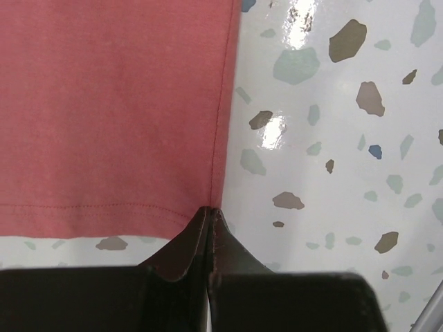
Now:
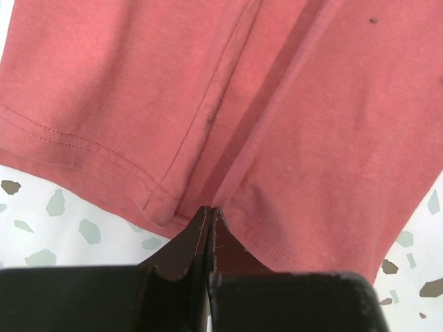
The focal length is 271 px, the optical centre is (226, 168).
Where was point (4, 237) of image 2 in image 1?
out of view
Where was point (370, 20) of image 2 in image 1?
out of view
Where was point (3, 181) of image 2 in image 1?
out of view
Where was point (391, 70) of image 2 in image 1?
out of view
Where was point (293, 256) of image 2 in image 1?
out of view
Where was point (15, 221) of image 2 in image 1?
out of view
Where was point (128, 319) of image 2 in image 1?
on the gripper
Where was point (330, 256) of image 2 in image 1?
out of view
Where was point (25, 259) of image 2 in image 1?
out of view
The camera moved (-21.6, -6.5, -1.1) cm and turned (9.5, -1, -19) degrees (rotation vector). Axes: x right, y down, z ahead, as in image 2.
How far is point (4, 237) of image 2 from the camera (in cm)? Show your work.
In image 1: out of view, so can't triangulate
Estimated depth ≈ 19.1 cm
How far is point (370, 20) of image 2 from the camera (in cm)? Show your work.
In image 1: out of view, so can't triangulate
Estimated depth ≈ 14.1 cm
